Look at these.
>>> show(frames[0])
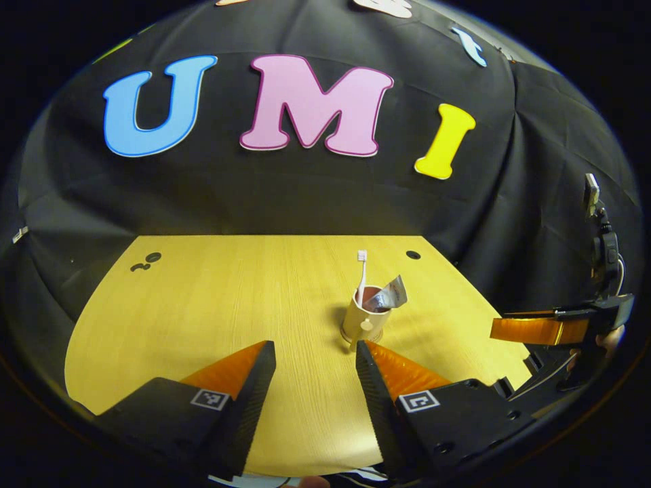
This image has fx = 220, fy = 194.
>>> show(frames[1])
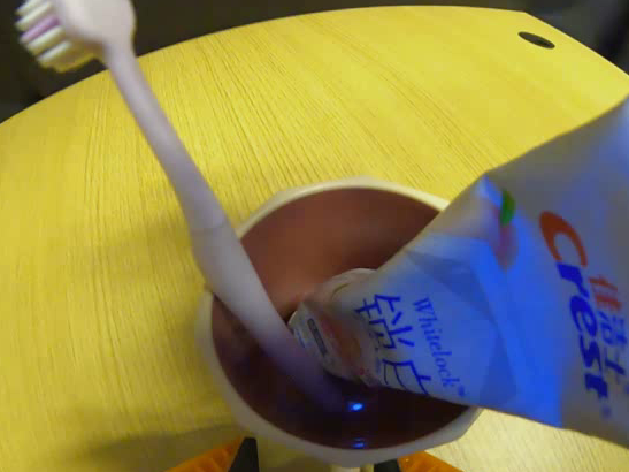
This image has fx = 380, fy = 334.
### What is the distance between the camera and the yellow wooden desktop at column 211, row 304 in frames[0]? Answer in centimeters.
41.0 cm

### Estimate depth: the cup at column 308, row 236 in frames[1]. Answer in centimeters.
11.7 cm

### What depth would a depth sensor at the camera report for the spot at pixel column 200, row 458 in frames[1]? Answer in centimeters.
10.5 cm

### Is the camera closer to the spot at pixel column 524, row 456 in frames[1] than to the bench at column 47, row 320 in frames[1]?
yes

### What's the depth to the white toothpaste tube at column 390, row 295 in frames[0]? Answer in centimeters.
32.1 cm

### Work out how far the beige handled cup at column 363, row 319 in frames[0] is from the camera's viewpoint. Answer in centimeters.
33.5 cm

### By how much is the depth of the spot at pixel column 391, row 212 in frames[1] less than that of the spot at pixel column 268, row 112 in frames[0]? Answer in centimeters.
30.8 cm

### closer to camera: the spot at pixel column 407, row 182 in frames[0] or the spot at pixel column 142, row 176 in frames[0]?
the spot at pixel column 142, row 176 in frames[0]

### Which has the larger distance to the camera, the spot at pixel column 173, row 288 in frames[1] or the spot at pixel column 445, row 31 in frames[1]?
the spot at pixel column 445, row 31 in frames[1]

